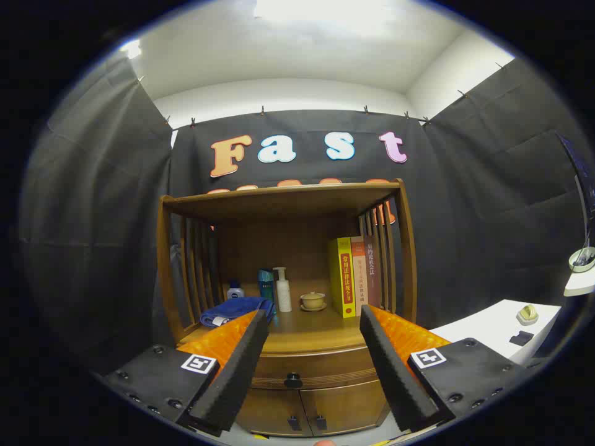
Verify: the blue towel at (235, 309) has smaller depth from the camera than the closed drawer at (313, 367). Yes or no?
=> No
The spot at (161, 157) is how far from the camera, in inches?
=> 41.8in
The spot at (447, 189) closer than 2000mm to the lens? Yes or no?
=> Yes
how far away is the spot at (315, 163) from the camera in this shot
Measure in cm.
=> 118.4cm
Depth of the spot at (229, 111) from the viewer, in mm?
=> 1390mm
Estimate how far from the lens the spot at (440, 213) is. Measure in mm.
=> 1091mm
